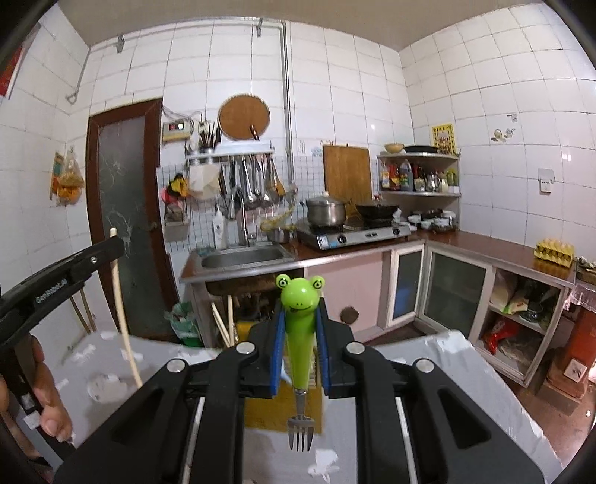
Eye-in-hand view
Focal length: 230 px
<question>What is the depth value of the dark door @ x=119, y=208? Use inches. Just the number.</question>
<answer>48.8</answer>
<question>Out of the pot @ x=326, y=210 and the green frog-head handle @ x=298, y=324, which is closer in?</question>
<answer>green frog-head handle</answer>
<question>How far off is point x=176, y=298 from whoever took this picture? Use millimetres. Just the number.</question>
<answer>1488</answer>
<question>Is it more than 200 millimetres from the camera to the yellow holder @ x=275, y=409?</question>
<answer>yes</answer>
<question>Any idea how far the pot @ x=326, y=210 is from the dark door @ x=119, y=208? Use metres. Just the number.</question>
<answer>1.429</answer>
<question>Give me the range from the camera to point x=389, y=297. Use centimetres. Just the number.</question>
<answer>140.8</answer>
